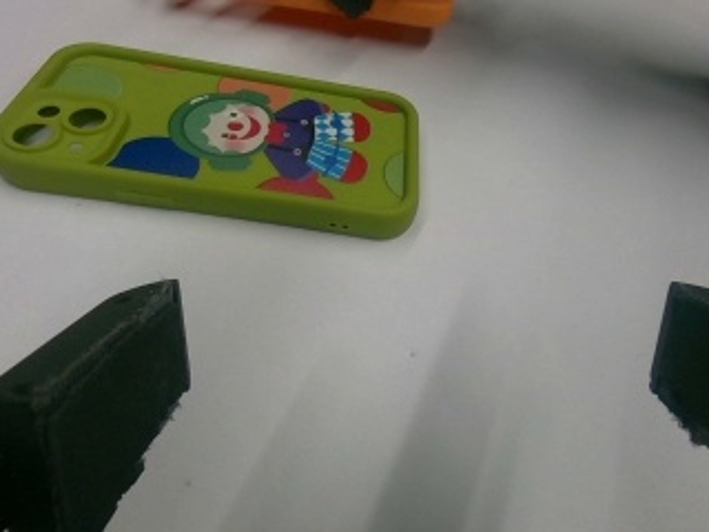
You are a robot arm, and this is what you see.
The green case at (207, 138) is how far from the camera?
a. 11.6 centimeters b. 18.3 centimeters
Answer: b.
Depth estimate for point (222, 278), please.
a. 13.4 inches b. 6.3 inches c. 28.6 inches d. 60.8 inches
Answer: b.
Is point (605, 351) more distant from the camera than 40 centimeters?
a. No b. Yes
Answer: a.
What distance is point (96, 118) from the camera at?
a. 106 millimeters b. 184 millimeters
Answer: b.
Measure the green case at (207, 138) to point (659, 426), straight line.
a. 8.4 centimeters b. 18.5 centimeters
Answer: b.
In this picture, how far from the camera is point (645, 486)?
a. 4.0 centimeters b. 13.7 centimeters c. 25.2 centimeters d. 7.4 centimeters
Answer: b.
